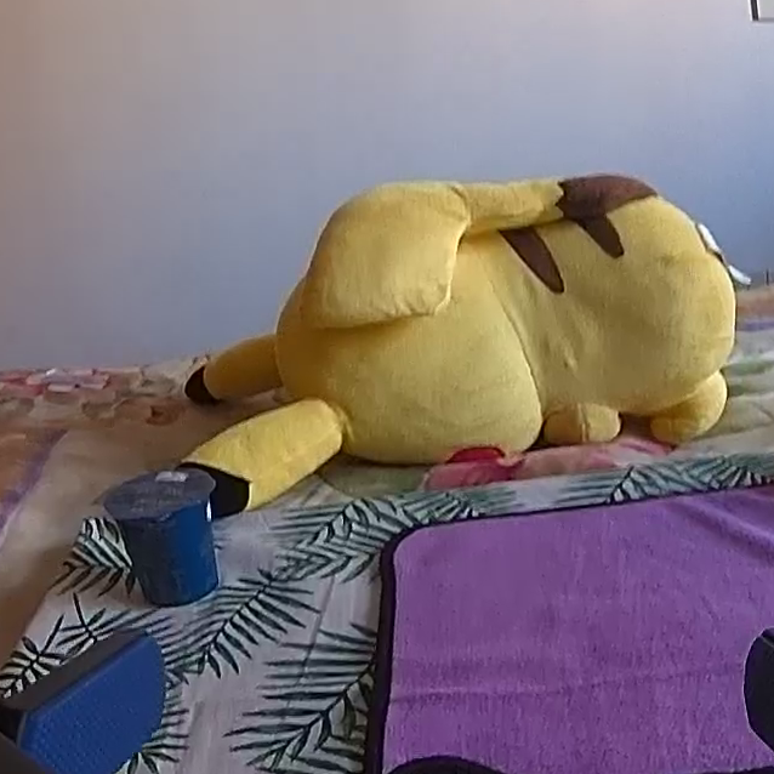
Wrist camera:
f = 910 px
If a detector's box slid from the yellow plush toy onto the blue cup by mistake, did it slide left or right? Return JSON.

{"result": "left"}

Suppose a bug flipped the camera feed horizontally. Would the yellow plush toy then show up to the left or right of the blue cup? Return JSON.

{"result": "left"}

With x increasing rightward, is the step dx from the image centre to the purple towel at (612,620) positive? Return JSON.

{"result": "yes"}

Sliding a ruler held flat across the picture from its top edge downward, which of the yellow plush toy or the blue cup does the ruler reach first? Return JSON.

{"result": "the yellow plush toy"}

